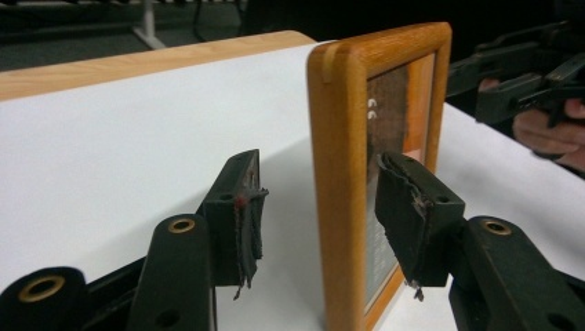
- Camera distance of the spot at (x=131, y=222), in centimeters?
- about 21.0 cm
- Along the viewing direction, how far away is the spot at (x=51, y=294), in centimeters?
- about 4.8 cm
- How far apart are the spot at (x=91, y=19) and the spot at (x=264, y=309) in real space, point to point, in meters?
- about 2.058 m
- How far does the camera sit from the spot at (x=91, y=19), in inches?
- about 65.6 in
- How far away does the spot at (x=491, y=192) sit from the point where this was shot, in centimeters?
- about 35.1 cm
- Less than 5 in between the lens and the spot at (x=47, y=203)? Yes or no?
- no
